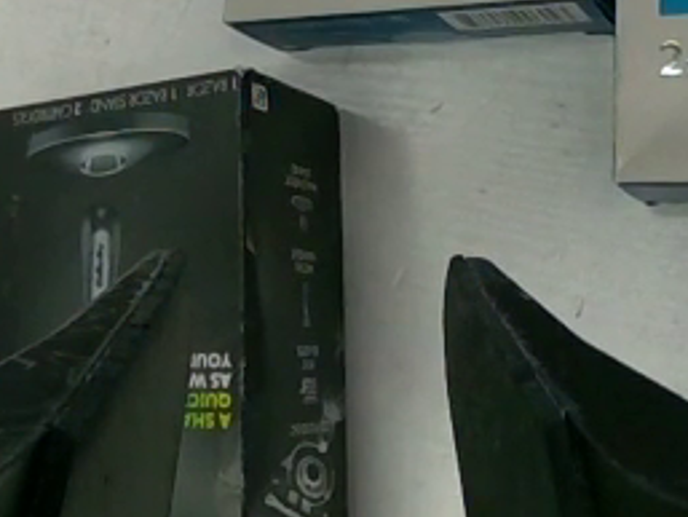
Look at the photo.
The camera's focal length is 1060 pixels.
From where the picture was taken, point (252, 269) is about 10.9 inches away.
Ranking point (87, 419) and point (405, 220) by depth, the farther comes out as point (405, 220).
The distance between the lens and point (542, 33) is 11.4 inches.
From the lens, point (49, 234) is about 12.0 inches away.
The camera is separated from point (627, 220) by 11.2 inches.
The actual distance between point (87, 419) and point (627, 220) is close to 8.6 inches.
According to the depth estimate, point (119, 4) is 14.7 inches from the camera.
